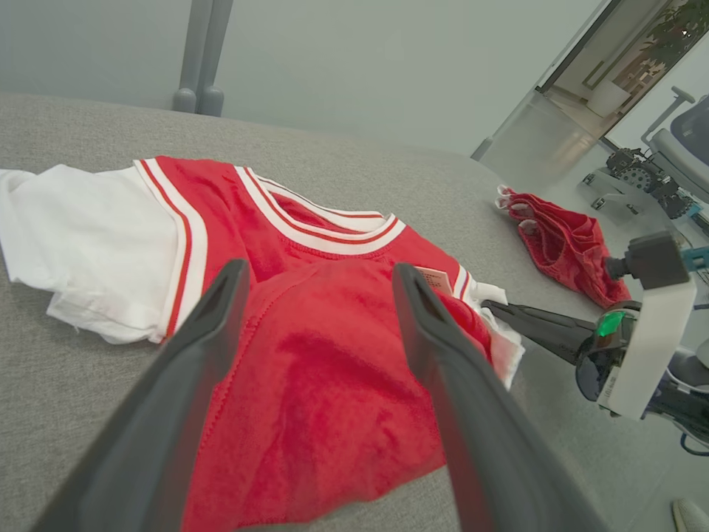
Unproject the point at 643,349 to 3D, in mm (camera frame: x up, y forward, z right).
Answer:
(-50, 229, 170)

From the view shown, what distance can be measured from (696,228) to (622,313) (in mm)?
3190

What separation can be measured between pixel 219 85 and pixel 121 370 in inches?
24.05

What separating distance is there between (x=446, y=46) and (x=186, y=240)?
2.738 feet

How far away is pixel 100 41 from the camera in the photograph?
45.3 centimetres

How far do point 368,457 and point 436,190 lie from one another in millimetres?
362

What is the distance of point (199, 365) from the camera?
0.228 ft

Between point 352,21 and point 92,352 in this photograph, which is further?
point 352,21

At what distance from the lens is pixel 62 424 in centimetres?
13.6

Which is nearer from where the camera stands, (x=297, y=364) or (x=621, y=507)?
(x=297, y=364)

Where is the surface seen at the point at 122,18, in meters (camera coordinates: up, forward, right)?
(0.350, 0.448, -0.324)

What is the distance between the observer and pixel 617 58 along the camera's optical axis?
3588mm

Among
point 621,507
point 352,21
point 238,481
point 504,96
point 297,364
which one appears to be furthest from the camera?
point 504,96

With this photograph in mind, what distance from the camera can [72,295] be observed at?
5.37 inches

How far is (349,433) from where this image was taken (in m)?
0.153

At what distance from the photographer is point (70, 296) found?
136mm

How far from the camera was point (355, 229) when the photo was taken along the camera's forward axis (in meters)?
0.299

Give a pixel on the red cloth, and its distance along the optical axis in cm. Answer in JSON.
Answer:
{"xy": [317, 385], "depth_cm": 15.5}
